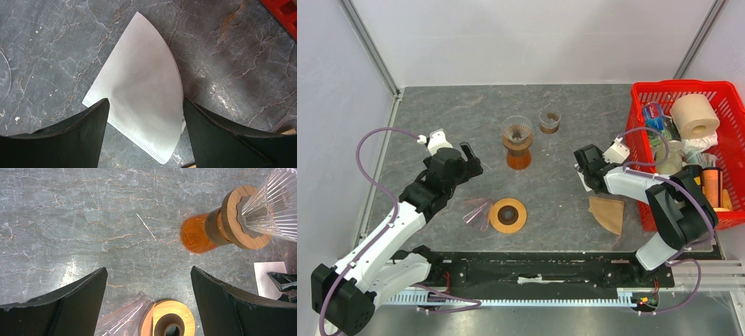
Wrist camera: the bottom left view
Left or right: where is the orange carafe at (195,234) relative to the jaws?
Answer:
right
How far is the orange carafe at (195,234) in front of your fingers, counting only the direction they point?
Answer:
about 0.139 meters
